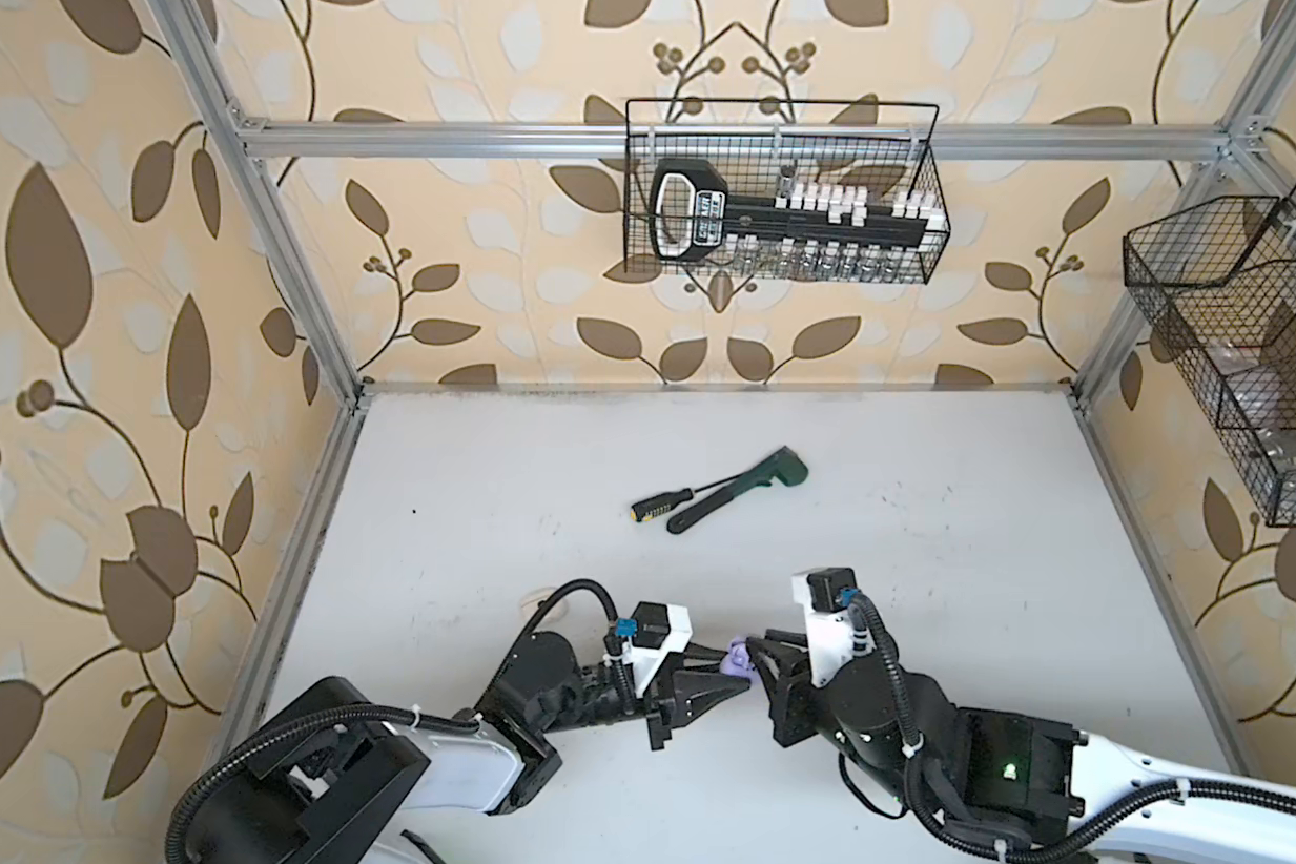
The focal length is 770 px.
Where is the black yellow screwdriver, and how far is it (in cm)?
(649, 509), 105.8 cm
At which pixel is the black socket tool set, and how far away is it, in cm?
(694, 213), 84.8 cm
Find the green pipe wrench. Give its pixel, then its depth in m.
(782, 466), 1.109 m
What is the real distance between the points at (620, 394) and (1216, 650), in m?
0.88
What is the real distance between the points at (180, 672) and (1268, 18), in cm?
139.3
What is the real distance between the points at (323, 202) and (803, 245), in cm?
63.5
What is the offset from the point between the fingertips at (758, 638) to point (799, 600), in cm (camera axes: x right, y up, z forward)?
2.4, 5.0, -8.6
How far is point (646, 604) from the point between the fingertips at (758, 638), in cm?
12.0
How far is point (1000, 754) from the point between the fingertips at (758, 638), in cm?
23.9
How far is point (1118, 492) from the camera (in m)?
1.16
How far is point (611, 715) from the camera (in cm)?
70.2
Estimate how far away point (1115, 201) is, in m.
1.01
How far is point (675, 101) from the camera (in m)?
0.91
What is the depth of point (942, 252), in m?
0.86
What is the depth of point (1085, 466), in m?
1.14
